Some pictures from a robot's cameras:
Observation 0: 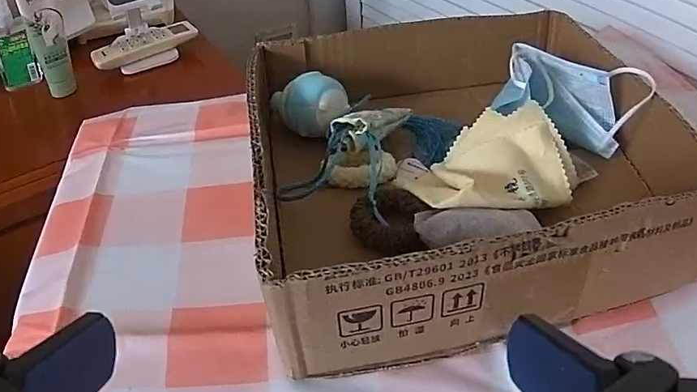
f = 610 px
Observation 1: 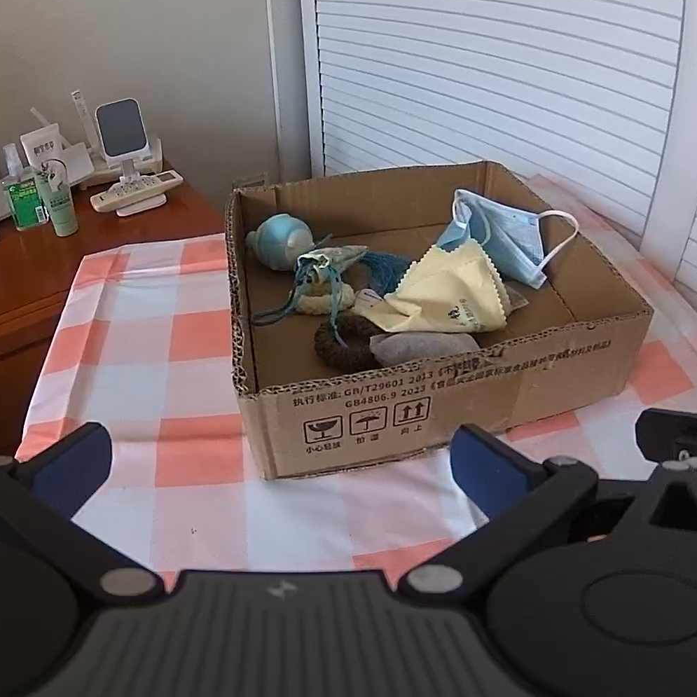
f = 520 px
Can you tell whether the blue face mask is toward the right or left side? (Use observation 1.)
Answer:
right
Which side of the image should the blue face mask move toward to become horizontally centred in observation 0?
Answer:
left
